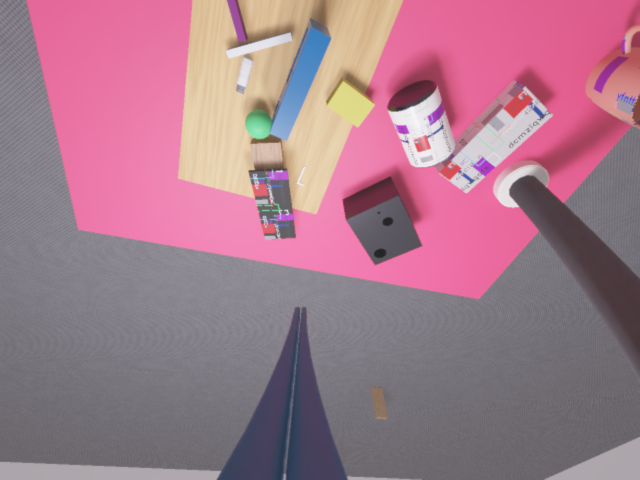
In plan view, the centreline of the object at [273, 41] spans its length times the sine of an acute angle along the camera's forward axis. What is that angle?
13 deg
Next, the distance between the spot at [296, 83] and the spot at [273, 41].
8.5 centimetres
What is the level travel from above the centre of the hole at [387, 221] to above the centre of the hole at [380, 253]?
7.6 centimetres
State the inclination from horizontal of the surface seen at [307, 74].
0 deg
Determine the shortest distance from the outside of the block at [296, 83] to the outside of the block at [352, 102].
4.1 centimetres
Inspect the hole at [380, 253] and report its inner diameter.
2.5 centimetres
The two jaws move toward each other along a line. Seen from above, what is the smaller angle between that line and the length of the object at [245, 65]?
68 deg
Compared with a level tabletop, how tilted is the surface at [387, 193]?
90 deg
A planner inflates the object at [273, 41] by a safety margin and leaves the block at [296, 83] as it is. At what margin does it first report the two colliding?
1.1 centimetres
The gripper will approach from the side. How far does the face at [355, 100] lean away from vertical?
90 deg
